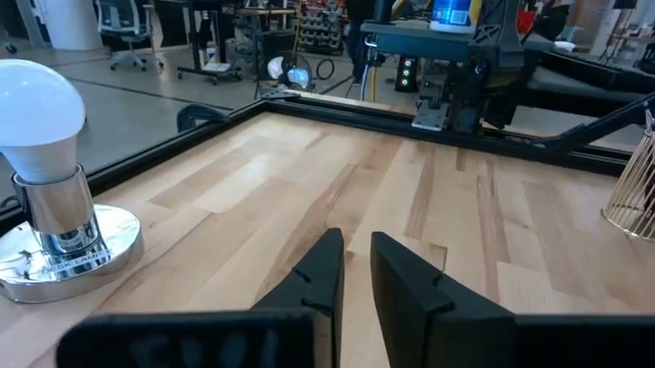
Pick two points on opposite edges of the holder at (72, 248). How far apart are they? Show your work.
Real span ≈ 8.1 cm
Edge pixels: (58, 182), (76, 294)
Span in the image = √((76 - 58)² + (294 - 182)²) = 113 px
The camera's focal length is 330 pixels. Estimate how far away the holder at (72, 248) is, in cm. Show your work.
Distance = focal length × real span / span in the image = 330 × 8.1 / 113 = 23.7 cm
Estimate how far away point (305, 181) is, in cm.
40.8
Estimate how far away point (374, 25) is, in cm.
86.4
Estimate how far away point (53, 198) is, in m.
0.228
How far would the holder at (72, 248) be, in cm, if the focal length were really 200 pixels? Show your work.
Distance = focal length × real span / span in the image = 200 × 8.1 / 113 = 14.3 cm
